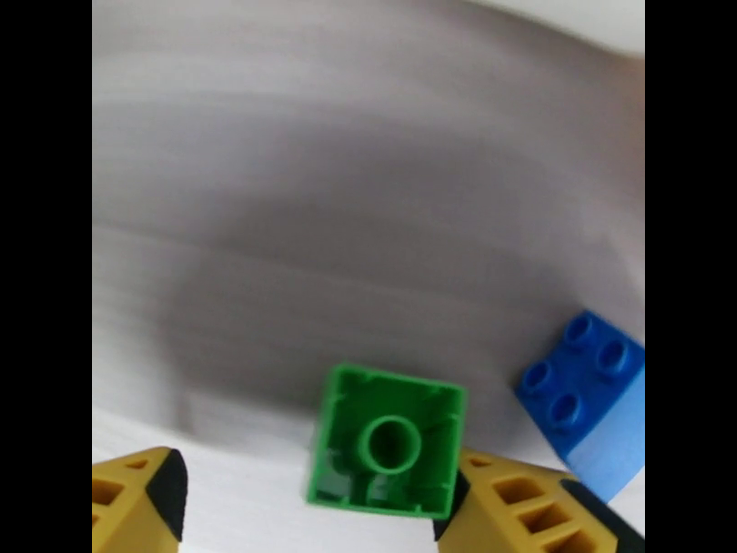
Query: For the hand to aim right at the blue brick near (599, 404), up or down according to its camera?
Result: Up.
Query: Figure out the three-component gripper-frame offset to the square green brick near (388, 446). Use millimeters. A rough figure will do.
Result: Right: 14 mm; up: 17 mm; back: 5 mm.
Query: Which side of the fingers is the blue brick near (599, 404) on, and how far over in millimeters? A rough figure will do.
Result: Right: 57 mm.
